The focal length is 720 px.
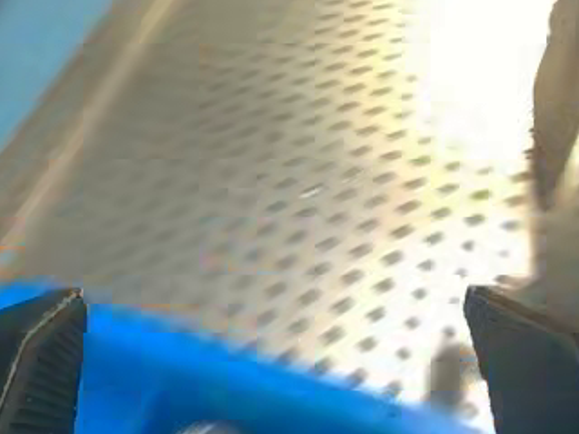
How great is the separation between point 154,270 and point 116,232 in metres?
0.031

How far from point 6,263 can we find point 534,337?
28.7 centimetres

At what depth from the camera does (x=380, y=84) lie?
1.275 ft

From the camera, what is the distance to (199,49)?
0.420m

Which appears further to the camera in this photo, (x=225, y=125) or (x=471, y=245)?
(x=225, y=125)

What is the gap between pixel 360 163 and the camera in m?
0.353

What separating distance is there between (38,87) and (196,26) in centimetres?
10.3

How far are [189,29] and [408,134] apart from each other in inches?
6.17

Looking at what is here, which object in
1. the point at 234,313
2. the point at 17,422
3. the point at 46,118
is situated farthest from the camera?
the point at 46,118

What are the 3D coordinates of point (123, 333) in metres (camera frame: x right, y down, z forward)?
(-0.055, 0.039, 0.229)

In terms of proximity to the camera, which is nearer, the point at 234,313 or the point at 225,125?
the point at 234,313

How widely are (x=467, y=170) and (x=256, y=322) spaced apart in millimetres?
126

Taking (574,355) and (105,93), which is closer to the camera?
(574,355)

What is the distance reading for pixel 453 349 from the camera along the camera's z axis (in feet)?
0.935

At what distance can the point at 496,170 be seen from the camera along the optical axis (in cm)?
34.4

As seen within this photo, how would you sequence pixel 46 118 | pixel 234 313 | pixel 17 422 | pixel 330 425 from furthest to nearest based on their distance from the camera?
pixel 46 118 → pixel 234 313 → pixel 330 425 → pixel 17 422

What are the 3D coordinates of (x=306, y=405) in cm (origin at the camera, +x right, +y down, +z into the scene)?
(0.5, 5.7, 21.4)

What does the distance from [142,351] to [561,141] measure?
0.140 metres

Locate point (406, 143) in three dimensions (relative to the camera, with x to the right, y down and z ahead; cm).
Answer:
(5.6, -3.6, 35.9)

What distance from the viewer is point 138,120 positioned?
1.263 feet

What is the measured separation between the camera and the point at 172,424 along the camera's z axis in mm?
238

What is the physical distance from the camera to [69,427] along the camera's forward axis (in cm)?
8.8

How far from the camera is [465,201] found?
33.3cm
